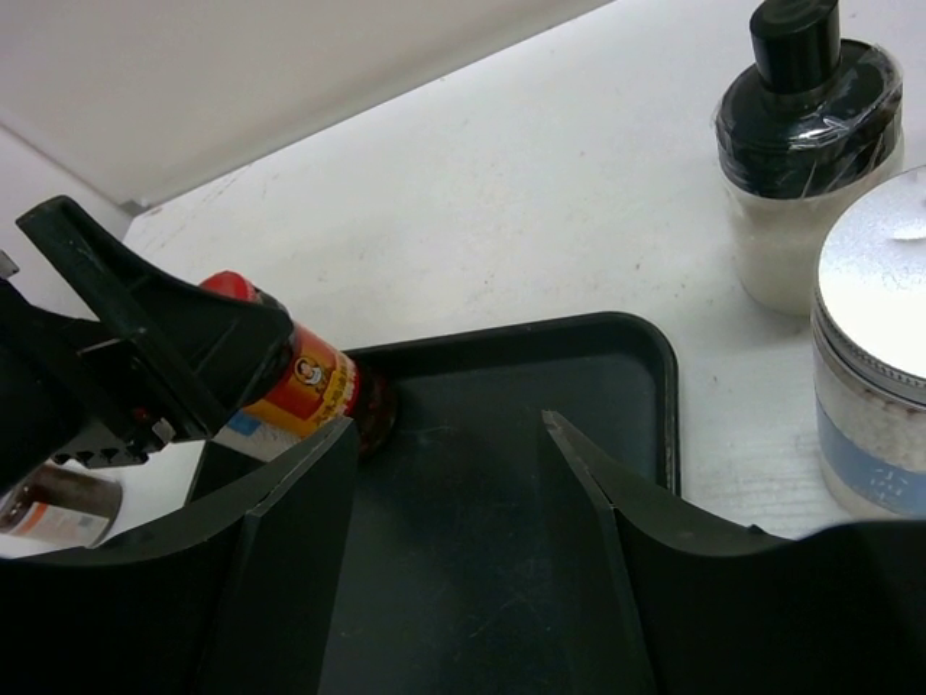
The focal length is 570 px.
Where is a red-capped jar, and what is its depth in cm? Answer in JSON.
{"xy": [323, 384], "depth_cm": 31.0}
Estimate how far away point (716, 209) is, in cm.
32.5
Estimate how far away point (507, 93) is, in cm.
47.7
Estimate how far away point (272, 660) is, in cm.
8.7
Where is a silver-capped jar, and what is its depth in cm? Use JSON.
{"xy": [870, 307], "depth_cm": 12.2}
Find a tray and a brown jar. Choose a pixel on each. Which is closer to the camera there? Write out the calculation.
Tray: at (444, 608), depth ≈ 29.8 cm
Brown jar: at (65, 507), depth ≈ 45.2 cm
Comparison: 29.8 < 45.2
Answer: tray
